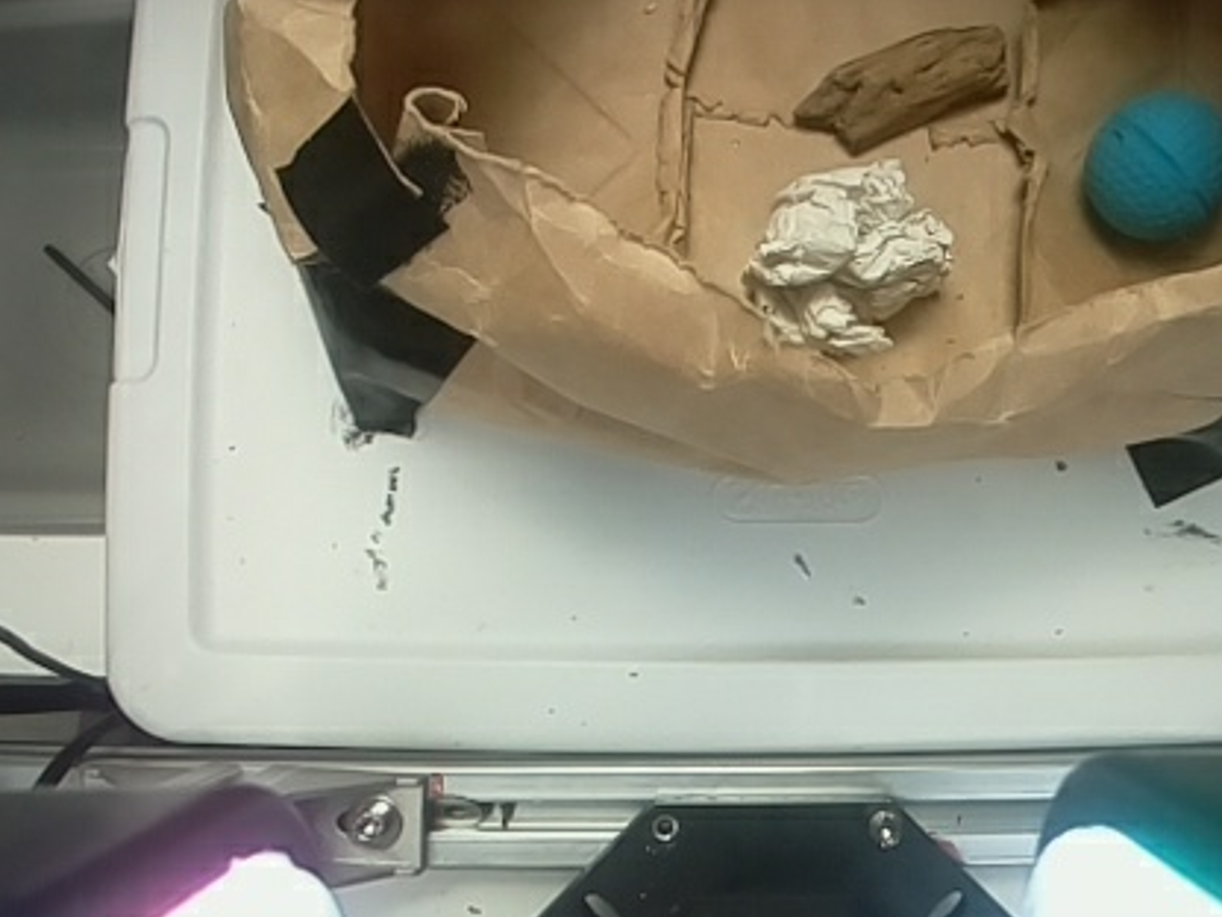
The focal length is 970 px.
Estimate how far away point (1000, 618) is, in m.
0.28
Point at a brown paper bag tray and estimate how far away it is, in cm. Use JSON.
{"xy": [638, 342], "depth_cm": 16.4}
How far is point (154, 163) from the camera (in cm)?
29.5
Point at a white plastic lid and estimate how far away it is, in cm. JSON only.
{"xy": [782, 595], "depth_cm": 28.3}
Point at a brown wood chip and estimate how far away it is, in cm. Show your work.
Pixel: (909, 77)
Opposite edges: (802, 128), (1009, 46)
Span in pixels = sqrt((1009 - 802)^2 + (128 - 46)^2) = 223 px
True span ≈ 6.5 cm
Depth = focal length * true span / span in pixels = 970 * 6.5 / 223 = 28.3 cm
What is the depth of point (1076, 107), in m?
0.29
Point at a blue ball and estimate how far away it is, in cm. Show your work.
Pixel: (1155, 168)
Opposite edges: (1143, 244), (1178, 92)
Span in pixels = sqrt((1178 - 1143)^2 + (244 - 92)^2) = 156 px
True span ≈ 4.2 cm
Depth = focal length * true span / span in pixels = 970 * 4.2 / 156 = 26.1 cm
